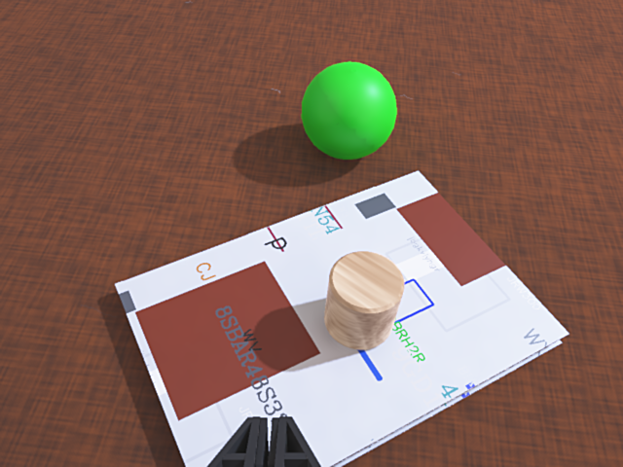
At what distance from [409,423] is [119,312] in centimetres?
14.3

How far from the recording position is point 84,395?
24.2 cm

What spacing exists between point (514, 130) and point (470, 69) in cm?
7.0

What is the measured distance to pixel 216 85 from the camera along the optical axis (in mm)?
387

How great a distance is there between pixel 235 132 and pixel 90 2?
0.199m

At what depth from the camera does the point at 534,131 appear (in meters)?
0.370

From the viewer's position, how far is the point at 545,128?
1.223 ft

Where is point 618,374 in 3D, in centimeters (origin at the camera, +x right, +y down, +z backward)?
(14.2, 6.5, -26.0)

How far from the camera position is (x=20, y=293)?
0.896 feet

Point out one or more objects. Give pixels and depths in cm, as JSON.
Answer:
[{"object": "cylinder", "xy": [363, 299], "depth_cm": 22.9}, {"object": "ball", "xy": [348, 110], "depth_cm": 30.3}, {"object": "book", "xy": [280, 348], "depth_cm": 25.0}]

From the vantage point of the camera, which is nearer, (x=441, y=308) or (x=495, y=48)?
(x=441, y=308)

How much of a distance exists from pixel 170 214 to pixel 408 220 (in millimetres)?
130

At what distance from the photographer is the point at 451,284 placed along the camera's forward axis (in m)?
0.276

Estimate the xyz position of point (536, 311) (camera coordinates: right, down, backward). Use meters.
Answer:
(0.107, 0.037, -0.268)

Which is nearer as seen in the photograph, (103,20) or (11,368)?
(11,368)

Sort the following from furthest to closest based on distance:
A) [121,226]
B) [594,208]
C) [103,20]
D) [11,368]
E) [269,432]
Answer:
[103,20] > [594,208] > [121,226] > [11,368] > [269,432]

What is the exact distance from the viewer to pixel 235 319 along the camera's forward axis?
0.258 meters

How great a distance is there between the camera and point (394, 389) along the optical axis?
0.786 ft
